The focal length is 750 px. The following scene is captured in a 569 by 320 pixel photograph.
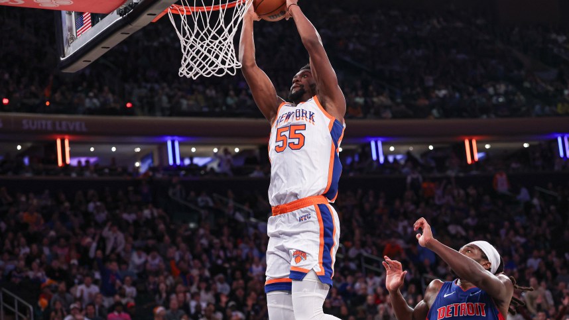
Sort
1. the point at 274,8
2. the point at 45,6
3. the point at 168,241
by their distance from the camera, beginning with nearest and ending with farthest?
the point at 274,8 → the point at 45,6 → the point at 168,241

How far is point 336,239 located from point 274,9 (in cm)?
157

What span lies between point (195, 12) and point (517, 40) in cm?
2528

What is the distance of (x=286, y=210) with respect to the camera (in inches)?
169

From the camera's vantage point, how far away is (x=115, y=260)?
573 inches

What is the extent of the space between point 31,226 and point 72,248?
169 cm

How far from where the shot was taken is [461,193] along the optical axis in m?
22.4

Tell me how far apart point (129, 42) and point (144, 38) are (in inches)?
24.2

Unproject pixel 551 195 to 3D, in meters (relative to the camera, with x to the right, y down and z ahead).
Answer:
(8.43, 1.11, 23.75)

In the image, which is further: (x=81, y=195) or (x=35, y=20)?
(x=35, y=20)

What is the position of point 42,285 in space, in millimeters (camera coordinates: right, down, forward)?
(-4141, 2147, 12875)

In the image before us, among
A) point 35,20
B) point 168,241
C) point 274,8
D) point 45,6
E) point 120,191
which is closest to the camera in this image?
point 274,8

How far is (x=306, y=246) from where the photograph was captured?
4141 millimetres

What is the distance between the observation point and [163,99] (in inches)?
862

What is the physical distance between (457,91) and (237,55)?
553 inches

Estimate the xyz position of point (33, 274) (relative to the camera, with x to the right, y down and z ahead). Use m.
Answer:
(-4.50, 2.06, 13.48)

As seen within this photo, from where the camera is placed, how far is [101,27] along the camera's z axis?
20.2ft

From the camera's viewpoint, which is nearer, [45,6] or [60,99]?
[45,6]

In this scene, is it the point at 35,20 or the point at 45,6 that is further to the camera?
the point at 35,20

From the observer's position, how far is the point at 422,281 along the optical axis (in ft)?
53.4

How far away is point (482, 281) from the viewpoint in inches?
165

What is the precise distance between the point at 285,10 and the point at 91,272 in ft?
33.5

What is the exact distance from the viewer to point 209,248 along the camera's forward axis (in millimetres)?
16391
